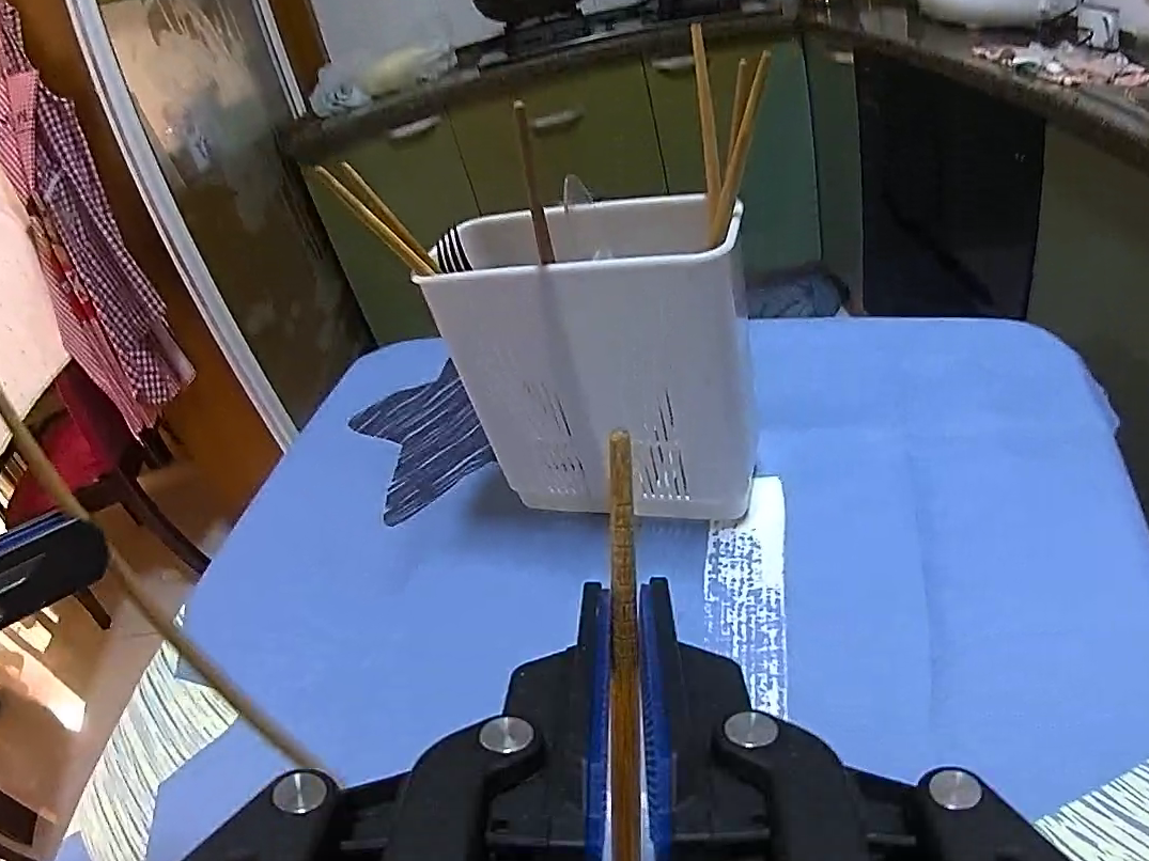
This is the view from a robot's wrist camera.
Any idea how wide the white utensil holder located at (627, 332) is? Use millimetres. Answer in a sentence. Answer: To fit around the white utensil holder located at (627, 332), the fingers should spread 138 mm.
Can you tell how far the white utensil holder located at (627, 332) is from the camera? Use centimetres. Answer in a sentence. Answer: The white utensil holder located at (627, 332) sits 27.0 cm from the camera.
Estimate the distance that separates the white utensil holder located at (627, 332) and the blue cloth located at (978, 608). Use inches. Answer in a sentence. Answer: The white utensil holder located at (627, 332) and the blue cloth located at (978, 608) sit about 8.2 in from each other.
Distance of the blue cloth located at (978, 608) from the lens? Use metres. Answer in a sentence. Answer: The camera sees the blue cloth located at (978, 608) at a depth of 0.271 m.
